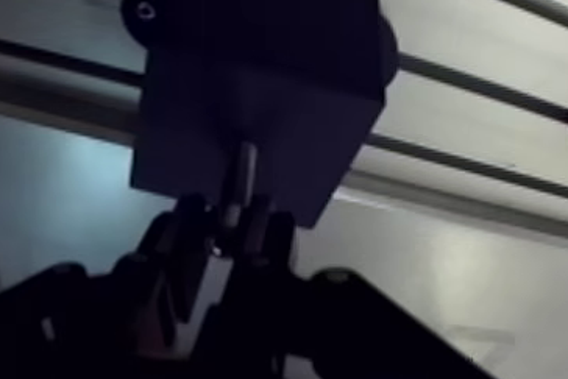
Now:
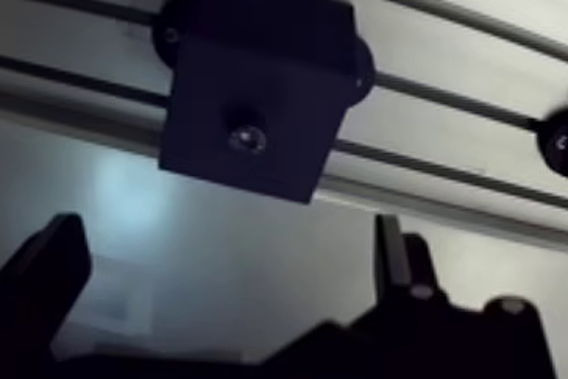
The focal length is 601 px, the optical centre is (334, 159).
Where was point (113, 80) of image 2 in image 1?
[77, 55]
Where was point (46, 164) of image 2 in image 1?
[4, 149]
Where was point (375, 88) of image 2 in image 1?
[399, 72]
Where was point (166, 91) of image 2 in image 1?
[139, 69]
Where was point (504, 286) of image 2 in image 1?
[521, 283]
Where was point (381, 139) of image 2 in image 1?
[398, 129]
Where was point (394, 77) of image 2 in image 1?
[420, 60]
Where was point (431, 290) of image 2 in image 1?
moved
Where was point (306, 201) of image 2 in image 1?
[311, 220]
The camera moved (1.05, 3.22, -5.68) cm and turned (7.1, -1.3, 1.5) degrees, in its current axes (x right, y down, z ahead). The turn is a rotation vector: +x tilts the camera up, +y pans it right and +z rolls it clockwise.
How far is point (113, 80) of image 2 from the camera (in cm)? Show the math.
In image 1: (77, 55)
Lens distortion: too large to triangulate
Estimated depth ≈ 32.3 cm
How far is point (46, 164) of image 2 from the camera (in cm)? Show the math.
In image 1: (4, 149)
Lens distortion: too large to triangulate
Estimated depth ≈ 34.6 cm
